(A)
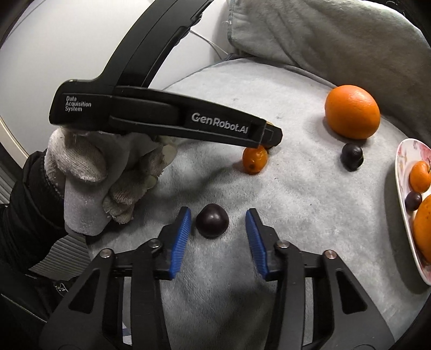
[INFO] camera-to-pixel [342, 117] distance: 5.3 in
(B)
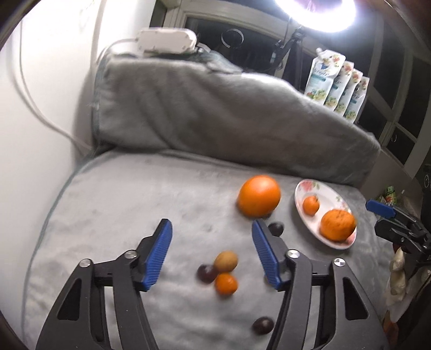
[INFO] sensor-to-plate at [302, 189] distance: 12.5 in
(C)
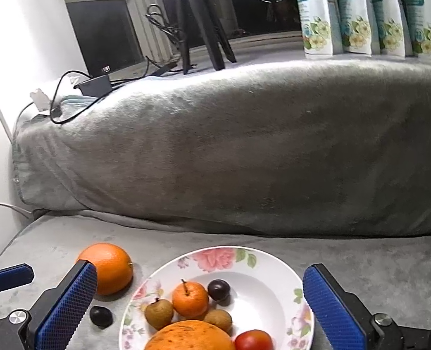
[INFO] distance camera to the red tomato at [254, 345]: 6.6 in
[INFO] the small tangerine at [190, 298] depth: 8.7 in
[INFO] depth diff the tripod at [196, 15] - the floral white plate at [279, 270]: 2.9 in
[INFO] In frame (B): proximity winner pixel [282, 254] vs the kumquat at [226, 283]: pixel [282, 254]
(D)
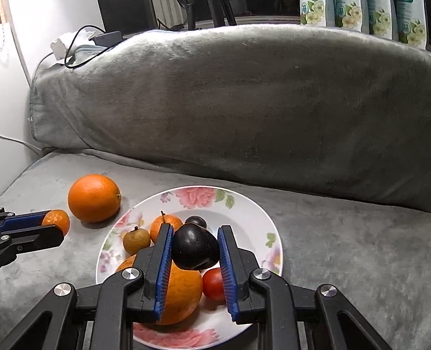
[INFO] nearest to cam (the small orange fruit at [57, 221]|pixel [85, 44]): the small orange fruit at [57, 221]
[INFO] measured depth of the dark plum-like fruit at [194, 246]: 4.1 in
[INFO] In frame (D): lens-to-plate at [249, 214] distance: 9.0 in
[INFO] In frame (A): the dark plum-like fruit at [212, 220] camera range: 4.5 in
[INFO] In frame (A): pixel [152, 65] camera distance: 2.6 in
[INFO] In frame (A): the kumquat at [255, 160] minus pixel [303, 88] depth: -3.4 in
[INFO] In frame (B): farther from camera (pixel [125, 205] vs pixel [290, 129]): pixel [290, 129]
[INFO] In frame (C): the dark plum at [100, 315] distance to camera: 9.1 in
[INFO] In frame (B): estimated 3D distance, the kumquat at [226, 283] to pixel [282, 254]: 4.8 in
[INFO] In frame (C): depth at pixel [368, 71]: 7.4 in
